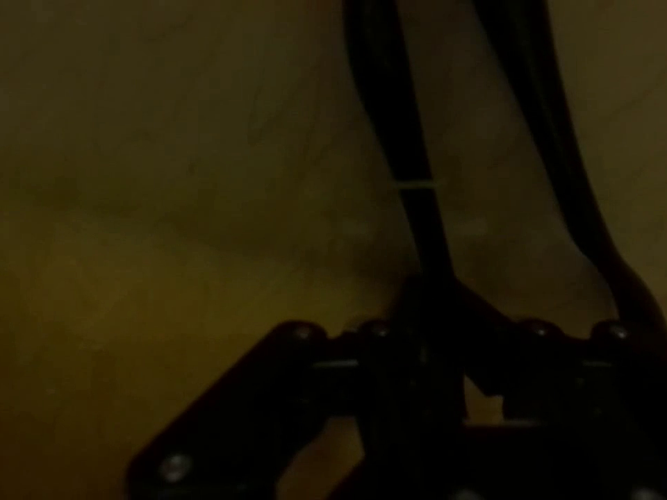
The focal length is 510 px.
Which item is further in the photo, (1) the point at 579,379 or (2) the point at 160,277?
(2) the point at 160,277

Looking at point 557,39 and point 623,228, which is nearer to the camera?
point 557,39

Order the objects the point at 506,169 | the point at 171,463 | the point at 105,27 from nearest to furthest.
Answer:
the point at 171,463, the point at 105,27, the point at 506,169

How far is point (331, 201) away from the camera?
0.151 meters

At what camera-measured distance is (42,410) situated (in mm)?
188

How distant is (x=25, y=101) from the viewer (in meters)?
0.134

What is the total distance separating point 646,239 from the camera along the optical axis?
0.164m

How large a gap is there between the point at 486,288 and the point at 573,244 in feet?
0.100

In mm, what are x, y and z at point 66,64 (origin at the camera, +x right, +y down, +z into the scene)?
(-68, -47, 130)

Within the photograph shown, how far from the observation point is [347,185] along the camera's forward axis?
0.149 m

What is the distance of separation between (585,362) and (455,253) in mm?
59

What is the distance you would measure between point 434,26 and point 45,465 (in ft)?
0.693

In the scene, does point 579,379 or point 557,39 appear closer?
point 579,379

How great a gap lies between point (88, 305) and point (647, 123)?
0.179 meters

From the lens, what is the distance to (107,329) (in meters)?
0.171

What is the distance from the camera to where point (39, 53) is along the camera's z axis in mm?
128

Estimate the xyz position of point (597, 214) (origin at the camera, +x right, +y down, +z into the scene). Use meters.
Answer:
(0.082, -0.011, 0.157)

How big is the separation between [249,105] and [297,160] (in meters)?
0.020

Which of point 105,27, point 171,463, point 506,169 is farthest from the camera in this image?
point 506,169

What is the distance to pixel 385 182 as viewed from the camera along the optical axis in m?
0.149

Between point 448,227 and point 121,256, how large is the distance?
10.2 cm

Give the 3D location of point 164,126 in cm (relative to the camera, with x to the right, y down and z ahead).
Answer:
(-4.6, -3.3, 13.9)

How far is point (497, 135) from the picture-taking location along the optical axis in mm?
145
